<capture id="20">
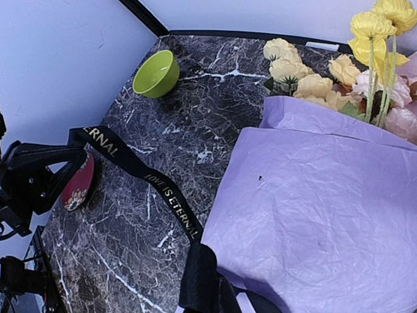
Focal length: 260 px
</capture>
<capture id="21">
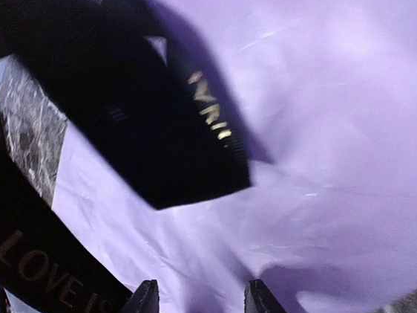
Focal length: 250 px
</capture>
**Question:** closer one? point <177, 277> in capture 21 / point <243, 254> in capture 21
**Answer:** Point <243, 254> in capture 21 is in front.

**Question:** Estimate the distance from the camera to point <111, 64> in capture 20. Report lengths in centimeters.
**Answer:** I'd estimate 67.3 centimeters.

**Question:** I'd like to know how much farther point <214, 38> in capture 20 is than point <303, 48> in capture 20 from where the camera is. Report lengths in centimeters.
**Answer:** Point <214, 38> in capture 20 sits 14.7 centimeters further back.

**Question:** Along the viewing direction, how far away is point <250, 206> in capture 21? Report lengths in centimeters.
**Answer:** Estimated at 9.0 centimeters.

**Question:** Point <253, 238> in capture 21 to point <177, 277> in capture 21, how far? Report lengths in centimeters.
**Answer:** That's roughly 4.8 centimeters.

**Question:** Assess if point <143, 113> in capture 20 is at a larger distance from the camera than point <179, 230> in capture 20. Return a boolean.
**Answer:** True

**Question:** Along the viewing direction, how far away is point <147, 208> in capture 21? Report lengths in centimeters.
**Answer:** Somewhere near 12.1 centimeters.

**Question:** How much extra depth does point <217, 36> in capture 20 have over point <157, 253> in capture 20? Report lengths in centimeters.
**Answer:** The gap is 14.4 centimeters.

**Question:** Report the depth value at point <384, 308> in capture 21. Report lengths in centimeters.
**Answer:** Point <384, 308> in capture 21 sits about 9.1 centimeters away.

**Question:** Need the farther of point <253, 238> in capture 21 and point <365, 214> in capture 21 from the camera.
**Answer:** Point <253, 238> in capture 21 is the more distant one.

